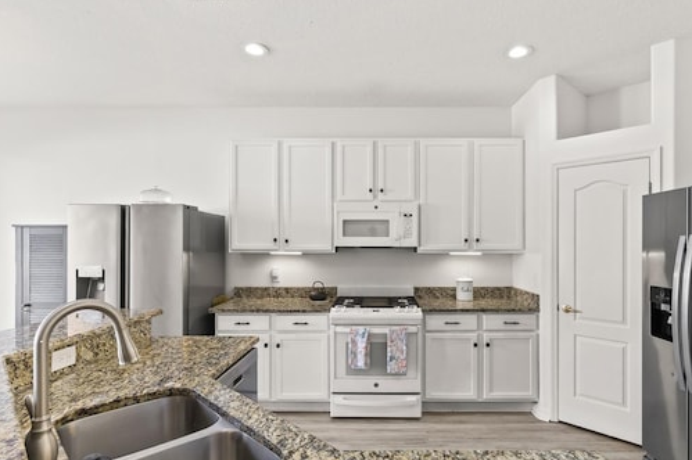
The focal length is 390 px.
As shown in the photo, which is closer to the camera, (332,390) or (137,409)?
(137,409)

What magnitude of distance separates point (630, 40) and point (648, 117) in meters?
0.84

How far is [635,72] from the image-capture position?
2.85 m

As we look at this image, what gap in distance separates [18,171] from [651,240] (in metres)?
5.43

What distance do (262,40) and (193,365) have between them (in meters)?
2.09

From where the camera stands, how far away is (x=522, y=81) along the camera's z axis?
123 inches

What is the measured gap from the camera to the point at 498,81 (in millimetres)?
3151

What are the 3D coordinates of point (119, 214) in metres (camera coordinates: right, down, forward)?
(-1.72, -0.11, 3.22)

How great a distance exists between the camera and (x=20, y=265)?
353 centimetres

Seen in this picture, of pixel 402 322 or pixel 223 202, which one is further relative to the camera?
pixel 223 202

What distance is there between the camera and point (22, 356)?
1.38 m

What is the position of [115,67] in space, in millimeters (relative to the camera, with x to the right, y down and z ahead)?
(-1695, -1208, 3168)

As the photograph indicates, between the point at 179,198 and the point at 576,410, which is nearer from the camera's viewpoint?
the point at 576,410

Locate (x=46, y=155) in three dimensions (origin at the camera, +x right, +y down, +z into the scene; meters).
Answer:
(-2.89, -0.71, 4.17)

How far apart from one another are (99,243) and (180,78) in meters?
1.44

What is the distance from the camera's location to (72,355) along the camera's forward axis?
1540 millimetres

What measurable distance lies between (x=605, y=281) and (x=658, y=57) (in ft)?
5.13

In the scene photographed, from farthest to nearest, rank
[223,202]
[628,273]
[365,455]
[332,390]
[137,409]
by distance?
[223,202], [332,390], [628,273], [137,409], [365,455]

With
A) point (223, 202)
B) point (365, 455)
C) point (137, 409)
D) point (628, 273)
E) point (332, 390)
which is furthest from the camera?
point (223, 202)

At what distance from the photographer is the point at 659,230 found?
2.15 m

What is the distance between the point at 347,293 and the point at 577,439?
2231 millimetres

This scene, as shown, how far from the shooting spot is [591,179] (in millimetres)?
2749

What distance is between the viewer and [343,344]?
3.13 metres
